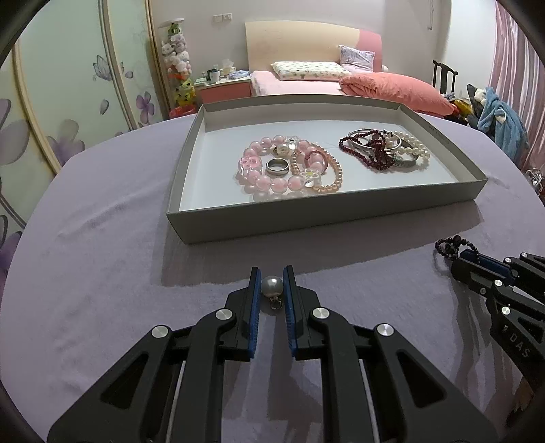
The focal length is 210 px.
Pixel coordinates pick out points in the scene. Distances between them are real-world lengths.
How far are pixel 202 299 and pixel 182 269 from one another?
0.027 metres

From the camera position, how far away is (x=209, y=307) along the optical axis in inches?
4.53

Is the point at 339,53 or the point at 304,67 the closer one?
the point at 304,67

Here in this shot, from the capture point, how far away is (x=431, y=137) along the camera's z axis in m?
0.223

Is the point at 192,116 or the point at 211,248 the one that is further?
the point at 192,116

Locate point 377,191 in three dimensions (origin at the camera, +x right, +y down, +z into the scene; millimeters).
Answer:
(69, -20, 126)

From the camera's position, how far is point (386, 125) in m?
0.267

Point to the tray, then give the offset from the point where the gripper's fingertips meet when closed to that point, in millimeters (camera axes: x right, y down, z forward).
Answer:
(320, 218), offset (33, -37, 9)

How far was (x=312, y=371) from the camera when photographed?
0.090m

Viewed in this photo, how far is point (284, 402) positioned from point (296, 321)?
2.25 inches

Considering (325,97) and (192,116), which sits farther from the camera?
(192,116)

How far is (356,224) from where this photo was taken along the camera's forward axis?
15.1 centimetres

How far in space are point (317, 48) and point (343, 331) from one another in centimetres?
228.3

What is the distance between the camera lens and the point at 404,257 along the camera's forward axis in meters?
0.130

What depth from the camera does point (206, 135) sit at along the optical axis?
24.5cm

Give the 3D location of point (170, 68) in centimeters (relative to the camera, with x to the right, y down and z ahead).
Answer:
(-91.0, -136.4, 133.9)

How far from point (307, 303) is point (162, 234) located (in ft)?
0.406

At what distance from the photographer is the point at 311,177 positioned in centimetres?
16.5
